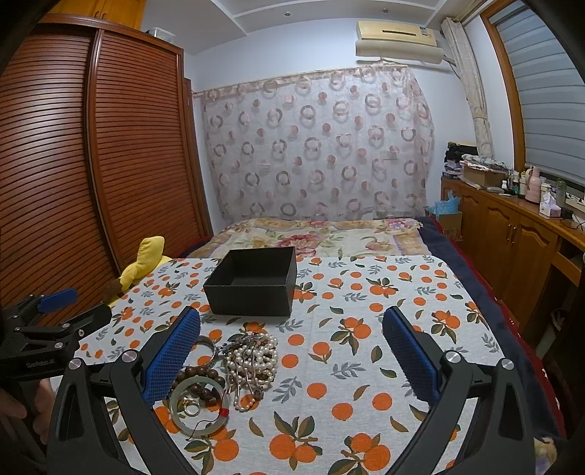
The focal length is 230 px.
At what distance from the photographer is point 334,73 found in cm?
165.3

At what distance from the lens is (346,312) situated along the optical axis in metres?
0.313

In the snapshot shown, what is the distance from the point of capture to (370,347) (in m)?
0.246

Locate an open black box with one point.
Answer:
[252, 283]

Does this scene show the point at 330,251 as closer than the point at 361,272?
No

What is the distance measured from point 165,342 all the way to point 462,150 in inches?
91.13

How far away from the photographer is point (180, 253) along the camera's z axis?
1220 mm

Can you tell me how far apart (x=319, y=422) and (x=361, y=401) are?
0.159 ft

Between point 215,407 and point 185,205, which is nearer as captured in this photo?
point 215,407

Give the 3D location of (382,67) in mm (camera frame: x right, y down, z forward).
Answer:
(878, -1719, 1510)

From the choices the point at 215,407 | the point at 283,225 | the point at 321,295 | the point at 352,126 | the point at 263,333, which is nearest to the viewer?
the point at 215,407

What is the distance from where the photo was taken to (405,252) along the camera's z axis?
3.323ft

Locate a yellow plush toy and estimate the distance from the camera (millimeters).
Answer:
(143, 263), 622 millimeters

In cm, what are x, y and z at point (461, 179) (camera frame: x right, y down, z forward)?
(148.0, -58.6, 147.6)

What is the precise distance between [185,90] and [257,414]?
5.535ft

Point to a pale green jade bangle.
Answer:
(199, 409)

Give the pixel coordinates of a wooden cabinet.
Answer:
[512,238]

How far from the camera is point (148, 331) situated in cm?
30.0

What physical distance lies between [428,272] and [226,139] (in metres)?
2.286

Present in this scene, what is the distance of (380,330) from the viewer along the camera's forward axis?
0.269 meters

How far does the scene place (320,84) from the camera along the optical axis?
1730mm
